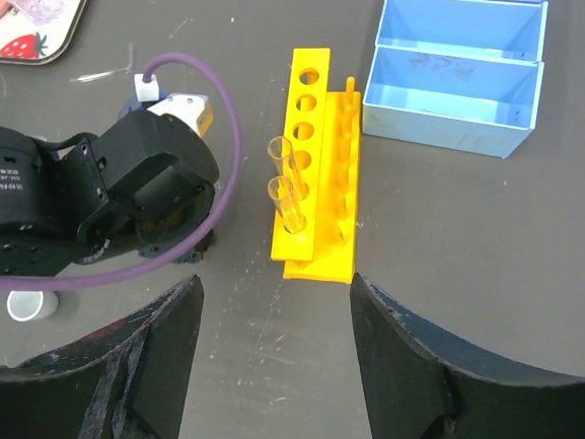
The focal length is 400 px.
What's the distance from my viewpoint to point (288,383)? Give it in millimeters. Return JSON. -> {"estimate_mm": 414}
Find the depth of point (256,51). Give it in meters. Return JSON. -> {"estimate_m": 0.549}
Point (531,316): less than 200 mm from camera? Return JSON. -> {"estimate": false}
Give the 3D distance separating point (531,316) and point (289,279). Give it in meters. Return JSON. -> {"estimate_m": 0.254}
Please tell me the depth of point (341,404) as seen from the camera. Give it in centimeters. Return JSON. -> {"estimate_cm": 40.2}
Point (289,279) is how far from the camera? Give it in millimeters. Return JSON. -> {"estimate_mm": 448}
